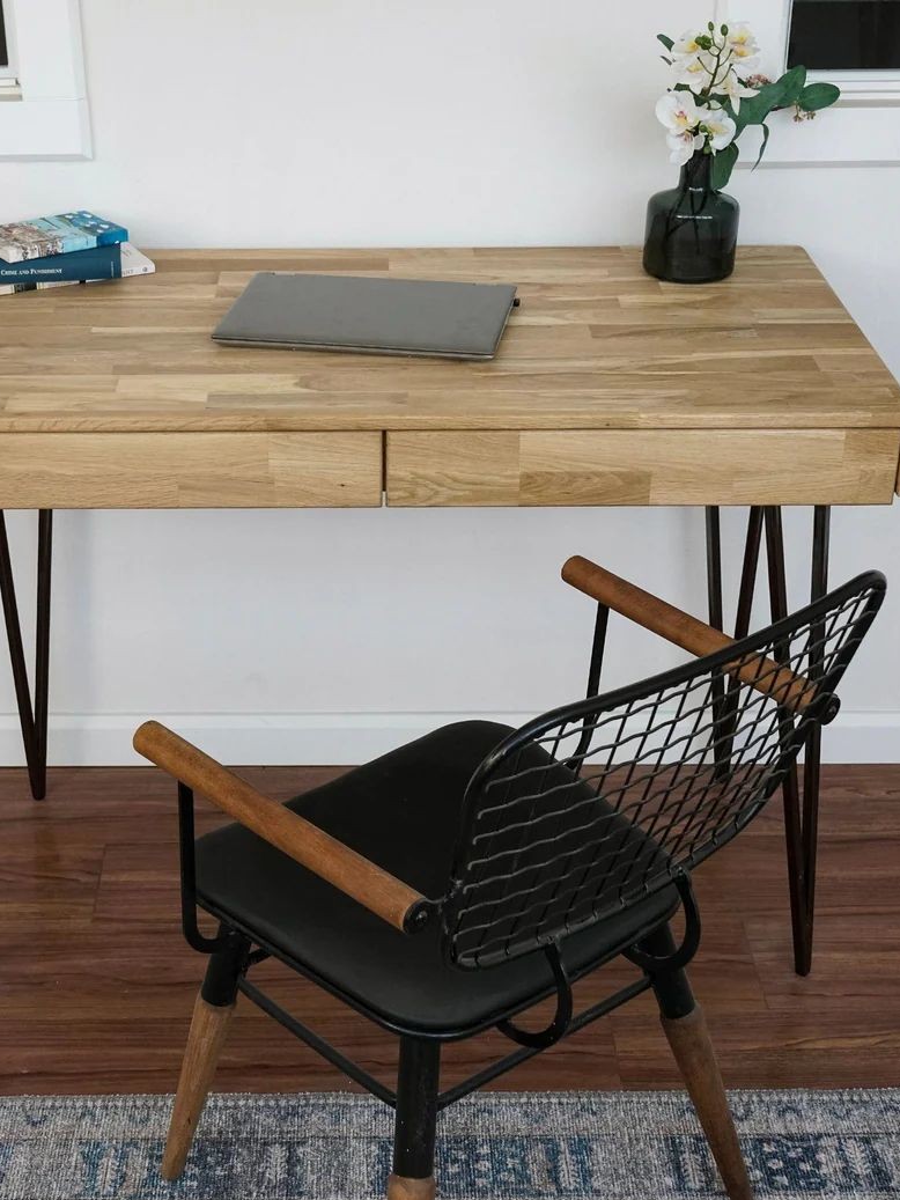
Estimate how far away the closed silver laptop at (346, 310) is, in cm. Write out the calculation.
Endpoints: (230, 307), (506, 324)
Real span ≈ 33.2 cm
Apparent span = √((506 - 230)² + (324 - 307)²) = 277 px
Focal length ≈ 1570 px
Depth = focal length × real span / apparent span = 1570 × 33.2 / 277 = 188.2 cm
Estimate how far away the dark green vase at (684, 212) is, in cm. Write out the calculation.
Endpoints: (699, 153), (698, 284)
Real span ≈ 16.5 cm
Apparent span = √((699 - 698)² + (284 - 153)²) = 131 px
Depth = focal length × real span / apparent span = 1570 × 16.5 / 131 = 197.7 cm
